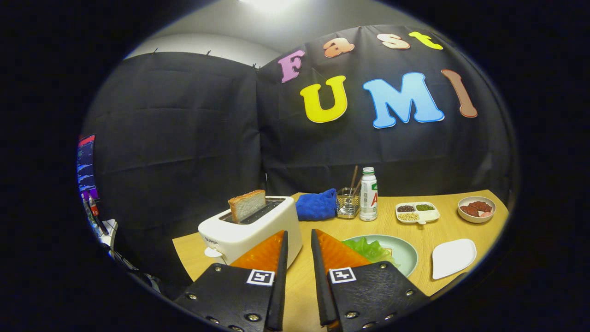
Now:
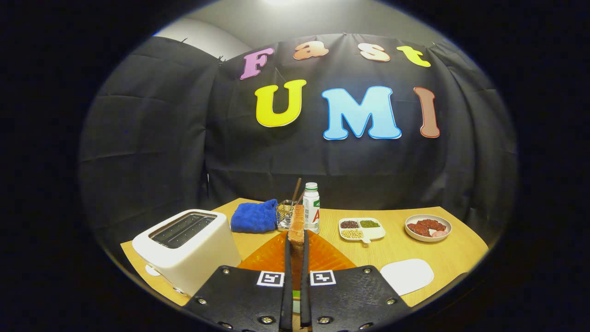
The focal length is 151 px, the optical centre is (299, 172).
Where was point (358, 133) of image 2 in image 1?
[405, 119]
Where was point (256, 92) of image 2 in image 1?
[301, 92]
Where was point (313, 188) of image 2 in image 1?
[370, 172]
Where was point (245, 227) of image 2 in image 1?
[307, 215]
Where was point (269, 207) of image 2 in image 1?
[329, 196]
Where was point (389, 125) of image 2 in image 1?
[431, 108]
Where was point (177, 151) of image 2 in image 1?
[234, 153]
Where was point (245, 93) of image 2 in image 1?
[291, 94]
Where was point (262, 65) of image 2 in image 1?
[298, 67]
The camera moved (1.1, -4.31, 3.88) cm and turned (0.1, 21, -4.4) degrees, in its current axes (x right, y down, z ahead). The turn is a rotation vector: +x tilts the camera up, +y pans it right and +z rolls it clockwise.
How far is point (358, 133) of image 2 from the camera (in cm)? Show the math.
Same point in image 1: (405, 119)
Lens distortion: too large to triangulate
Depth ~ 61.4 cm
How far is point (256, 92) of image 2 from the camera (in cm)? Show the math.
Same point in image 1: (301, 92)
Lens distortion: too large to triangulate
Depth ~ 77.5 cm
